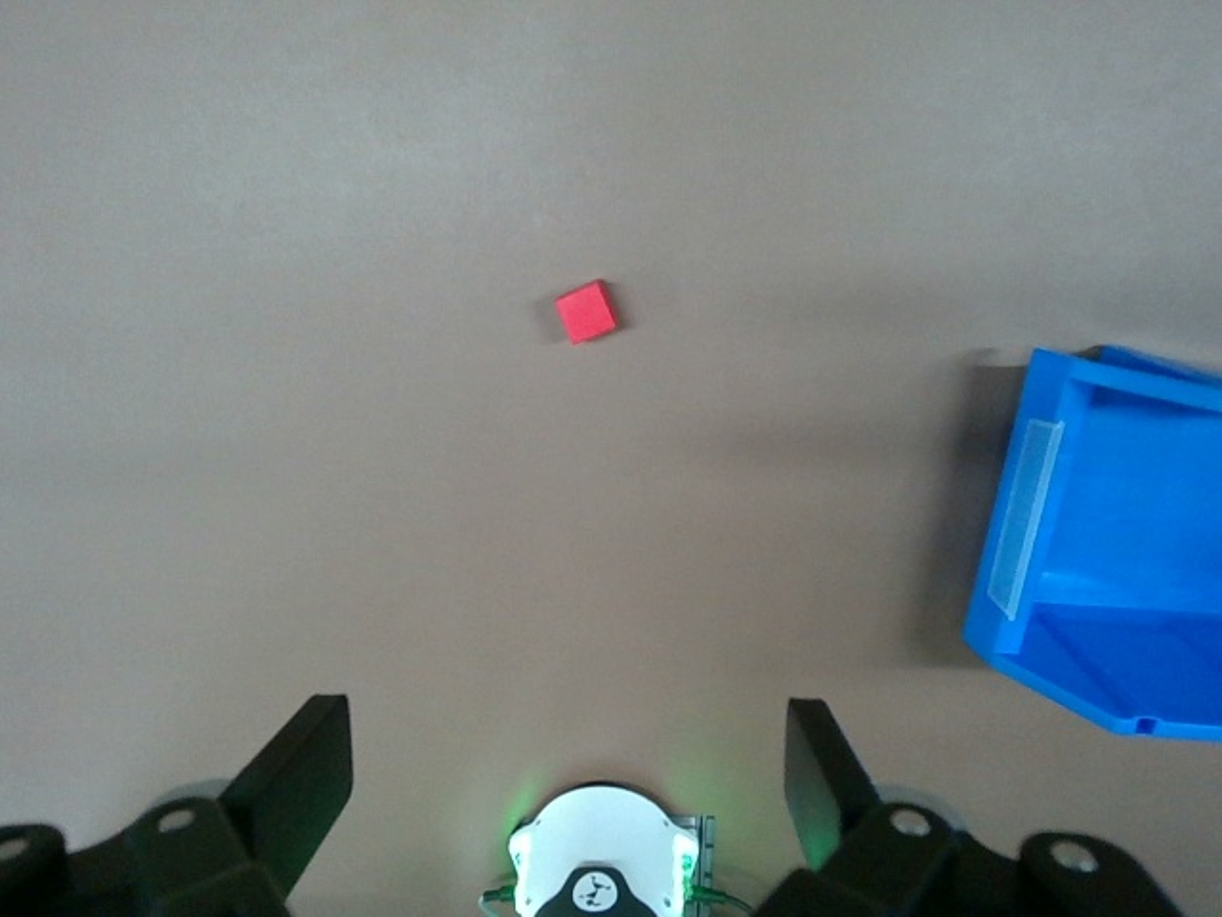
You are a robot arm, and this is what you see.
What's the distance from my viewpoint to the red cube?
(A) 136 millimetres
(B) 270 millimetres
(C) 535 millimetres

(C) 535 millimetres

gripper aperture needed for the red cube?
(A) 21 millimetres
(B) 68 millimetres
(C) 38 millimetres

(C) 38 millimetres

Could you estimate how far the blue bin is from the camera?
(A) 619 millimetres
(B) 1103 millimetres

(A) 619 millimetres

